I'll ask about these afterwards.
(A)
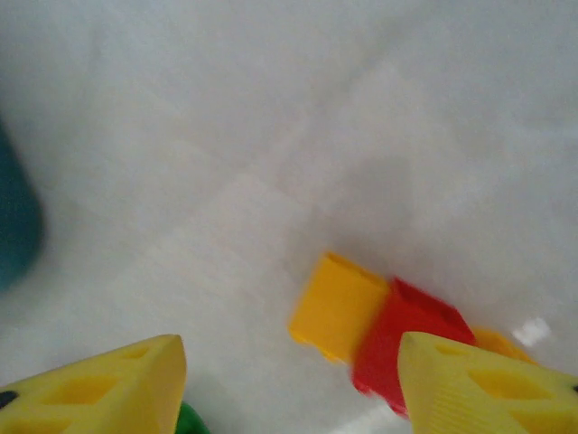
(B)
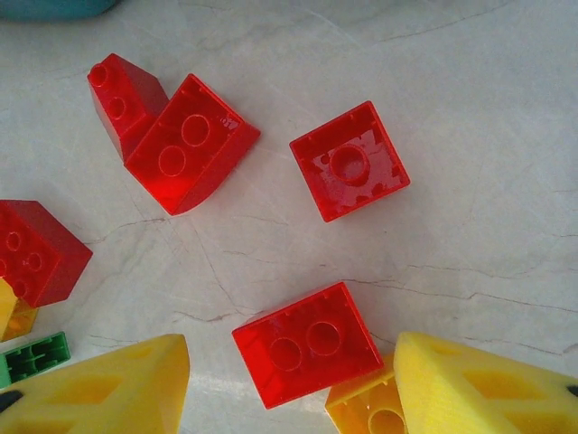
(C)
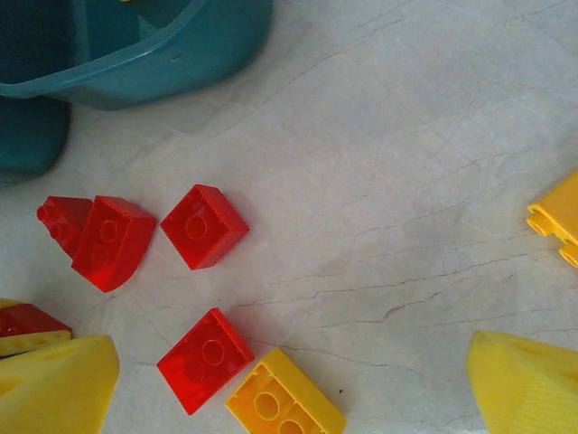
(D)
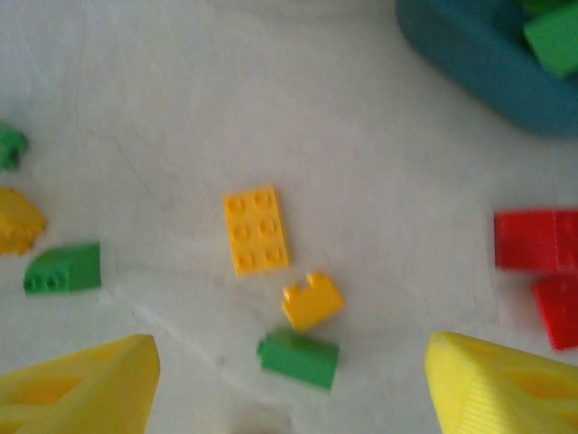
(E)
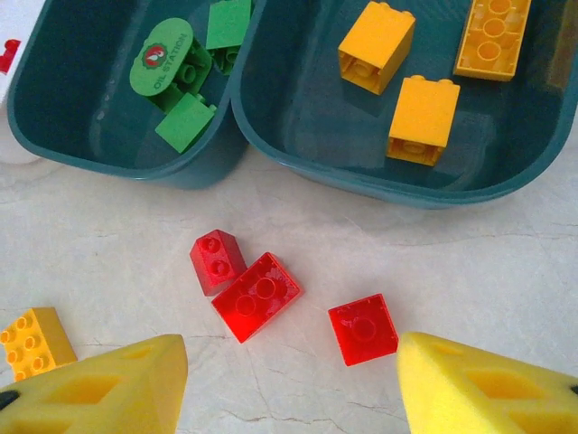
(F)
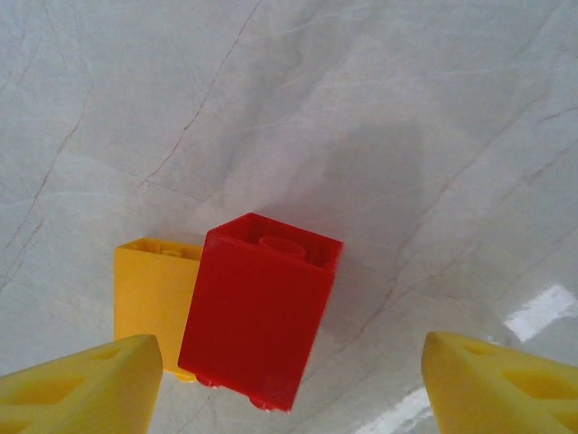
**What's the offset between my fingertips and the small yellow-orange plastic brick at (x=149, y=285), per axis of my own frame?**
1.7 in left, 0.2 in up and 0.8 in forward in the gripper frame.

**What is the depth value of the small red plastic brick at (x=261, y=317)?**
About 3.2 in.

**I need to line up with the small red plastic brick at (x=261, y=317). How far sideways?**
From here, 0.3 in left.

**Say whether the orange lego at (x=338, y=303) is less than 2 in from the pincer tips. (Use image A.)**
no

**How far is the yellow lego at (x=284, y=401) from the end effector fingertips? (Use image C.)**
About 3.3 in from the yellow lego at (x=284, y=401).

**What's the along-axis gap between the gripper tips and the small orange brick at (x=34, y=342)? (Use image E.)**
4.4 in ahead.

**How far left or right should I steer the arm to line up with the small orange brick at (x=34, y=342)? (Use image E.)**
6.9 in left, approximately.

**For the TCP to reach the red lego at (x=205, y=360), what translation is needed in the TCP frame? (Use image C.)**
Approximately 1.6 in left, 2.7 in down and 2.3 in forward.

